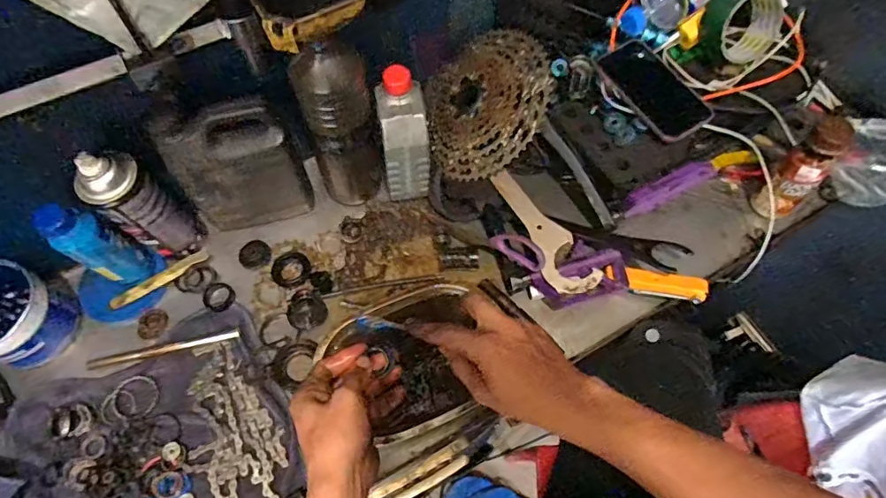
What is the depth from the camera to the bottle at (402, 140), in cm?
61.9
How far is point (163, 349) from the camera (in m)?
0.615
